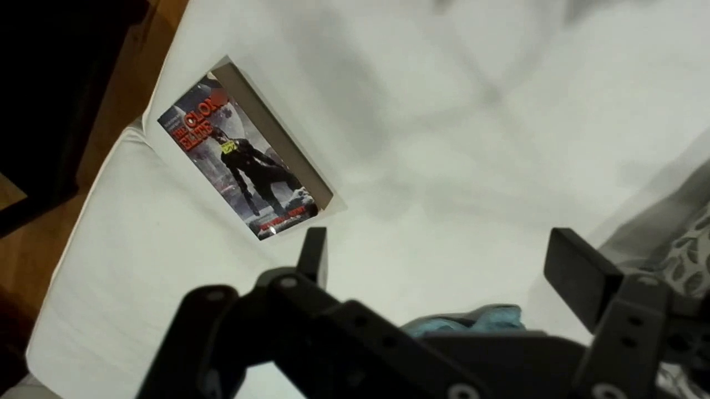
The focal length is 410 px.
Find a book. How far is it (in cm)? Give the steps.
Position in the image: (220, 123)
Opposite edges: (191, 87), (300, 222)
Apparent size = √((300 - 191)² + (222 - 87)²) = 174 px
Real size ≈ 16.9 cm
Distance from the camera = focal length × real size / apparent size = 410 × 16.9 / 174 = 39.8 cm
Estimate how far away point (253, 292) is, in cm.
11.9
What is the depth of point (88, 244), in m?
0.643
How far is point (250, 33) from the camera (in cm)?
38.2
